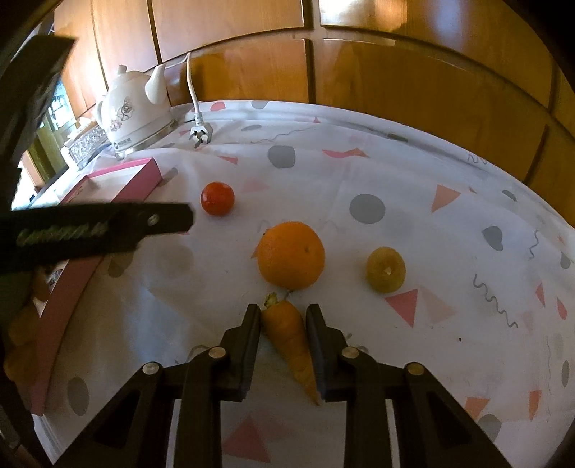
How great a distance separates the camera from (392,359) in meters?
0.104

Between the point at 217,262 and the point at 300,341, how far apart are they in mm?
80

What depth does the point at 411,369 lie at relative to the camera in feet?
0.210

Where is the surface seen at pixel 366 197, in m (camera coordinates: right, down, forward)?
(0.073, -0.046, 0.178)

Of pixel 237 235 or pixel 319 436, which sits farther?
pixel 237 235

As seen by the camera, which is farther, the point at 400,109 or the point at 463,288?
the point at 400,109

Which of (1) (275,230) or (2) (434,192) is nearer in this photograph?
(1) (275,230)

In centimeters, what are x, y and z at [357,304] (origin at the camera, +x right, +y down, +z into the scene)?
(4.6, 3.2, 12.8)

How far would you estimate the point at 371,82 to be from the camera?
0.743ft

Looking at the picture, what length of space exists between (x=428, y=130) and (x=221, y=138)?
30.4 cm

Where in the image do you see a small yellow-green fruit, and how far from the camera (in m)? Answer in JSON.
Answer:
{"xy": [385, 268], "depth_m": 0.120}

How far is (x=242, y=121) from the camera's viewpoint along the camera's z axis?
318 millimetres

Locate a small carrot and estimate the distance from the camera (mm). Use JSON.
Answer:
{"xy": [288, 335], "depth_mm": 104}

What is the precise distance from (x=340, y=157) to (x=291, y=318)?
14.9cm

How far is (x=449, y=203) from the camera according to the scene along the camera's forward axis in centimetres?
15.3

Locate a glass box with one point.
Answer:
(86, 144)

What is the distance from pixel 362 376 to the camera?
2.51 inches

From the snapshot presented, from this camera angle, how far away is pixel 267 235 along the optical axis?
127 millimetres

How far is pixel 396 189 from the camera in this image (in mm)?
171

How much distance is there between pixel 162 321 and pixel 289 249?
93mm
